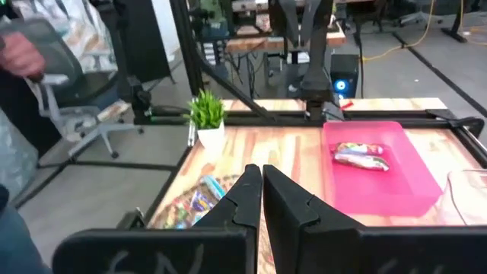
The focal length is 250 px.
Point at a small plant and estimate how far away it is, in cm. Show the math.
Pixel: (207, 116)
Opposite edges: (195, 124), (218, 99)
Apparent size = √((218 - 195)² + (124 - 99)²) = 34 px
Actual size ≈ 9.4 cm
Depth = focal length · actual size / apparent size = 250 · 9.4 / 34 = 69.1 cm
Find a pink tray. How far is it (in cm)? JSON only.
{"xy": [373, 200], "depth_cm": 46.3}
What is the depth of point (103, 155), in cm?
216.3
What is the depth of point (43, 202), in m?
1.770
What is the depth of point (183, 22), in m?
0.646
